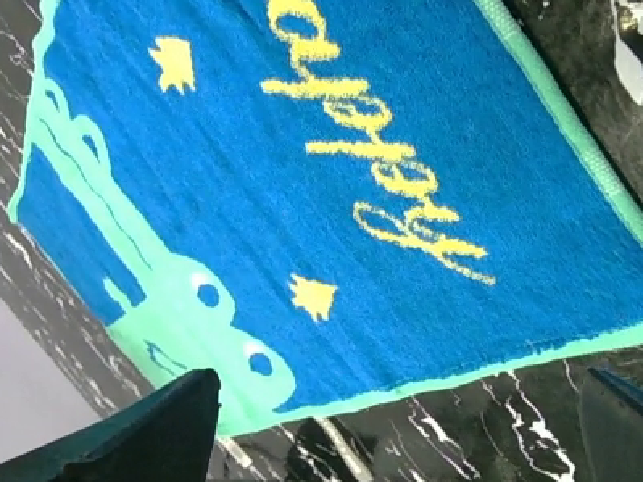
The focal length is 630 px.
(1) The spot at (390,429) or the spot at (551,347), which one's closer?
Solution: the spot at (551,347)
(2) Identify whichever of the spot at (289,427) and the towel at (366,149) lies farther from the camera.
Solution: the spot at (289,427)
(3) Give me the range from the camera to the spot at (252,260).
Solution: 327 millimeters
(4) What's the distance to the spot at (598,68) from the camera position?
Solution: 155 millimeters
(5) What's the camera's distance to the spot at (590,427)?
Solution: 132 millimeters
